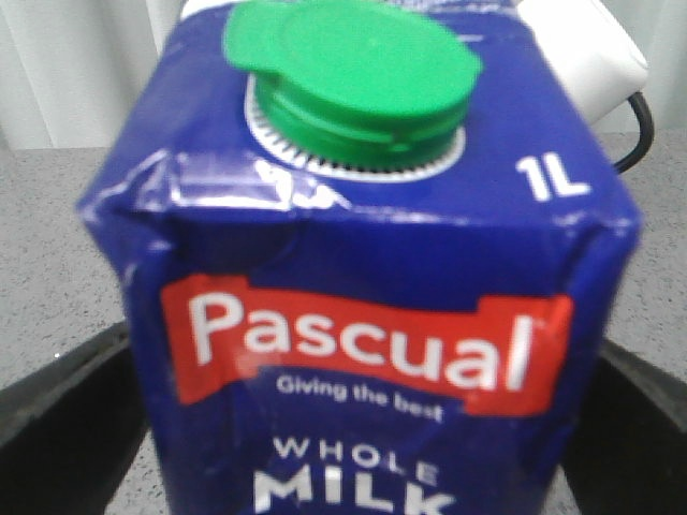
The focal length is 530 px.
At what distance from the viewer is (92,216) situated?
0.06 meters

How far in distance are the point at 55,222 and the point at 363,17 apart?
39.6 cm

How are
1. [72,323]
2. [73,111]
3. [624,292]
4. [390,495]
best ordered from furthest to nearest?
[73,111]
[624,292]
[72,323]
[390,495]

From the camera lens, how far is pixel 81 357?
0.09 m

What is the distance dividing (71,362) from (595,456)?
0.303 ft

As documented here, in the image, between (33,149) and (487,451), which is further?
(33,149)

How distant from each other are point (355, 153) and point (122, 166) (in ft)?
0.10

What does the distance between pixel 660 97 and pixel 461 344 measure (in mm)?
547

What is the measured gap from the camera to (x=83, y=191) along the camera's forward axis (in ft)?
1.44

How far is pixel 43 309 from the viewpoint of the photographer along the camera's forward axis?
32.5 cm

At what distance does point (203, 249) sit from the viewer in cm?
6.5

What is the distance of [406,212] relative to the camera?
62mm

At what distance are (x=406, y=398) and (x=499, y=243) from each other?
29mm

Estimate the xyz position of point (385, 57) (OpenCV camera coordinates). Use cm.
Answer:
(0.5, -2.3, 6.7)

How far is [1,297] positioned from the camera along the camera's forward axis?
0.33 m

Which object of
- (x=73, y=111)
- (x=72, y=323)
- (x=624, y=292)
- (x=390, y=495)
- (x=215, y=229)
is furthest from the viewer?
(x=73, y=111)

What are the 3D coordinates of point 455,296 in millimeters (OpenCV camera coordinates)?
(14, 8, 66)

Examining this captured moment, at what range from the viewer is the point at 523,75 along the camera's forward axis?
3.22 inches

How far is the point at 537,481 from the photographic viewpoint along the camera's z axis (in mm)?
87

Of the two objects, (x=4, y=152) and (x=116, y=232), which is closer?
(x=116, y=232)

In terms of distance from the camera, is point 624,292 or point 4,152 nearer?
point 624,292

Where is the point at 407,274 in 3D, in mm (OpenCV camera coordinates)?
(8, 5, 65)
